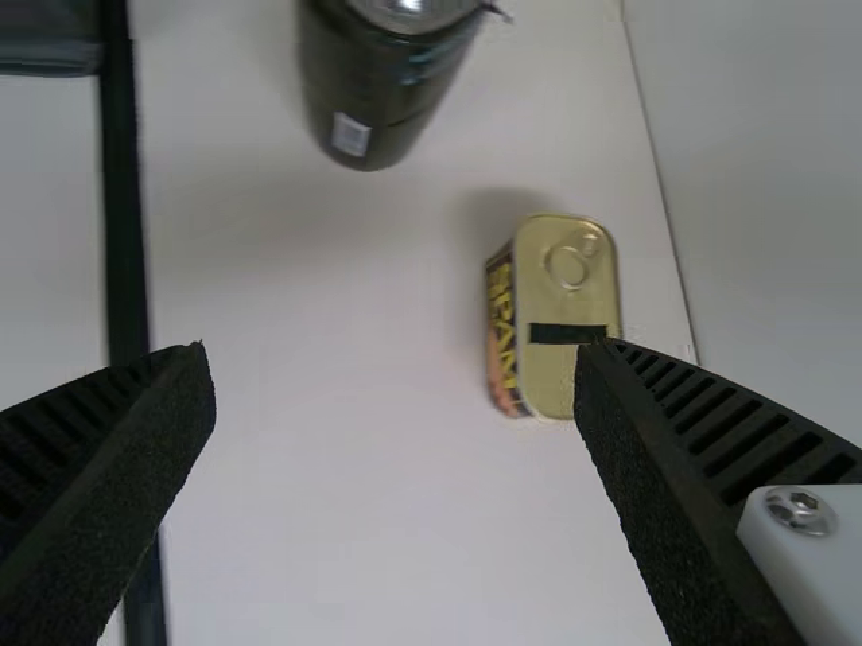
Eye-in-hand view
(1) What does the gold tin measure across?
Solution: 6.3 cm.
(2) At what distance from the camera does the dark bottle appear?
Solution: 18.9 cm.
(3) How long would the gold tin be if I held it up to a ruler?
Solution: 9.8 cm.
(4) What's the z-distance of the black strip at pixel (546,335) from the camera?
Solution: 24.6 cm.
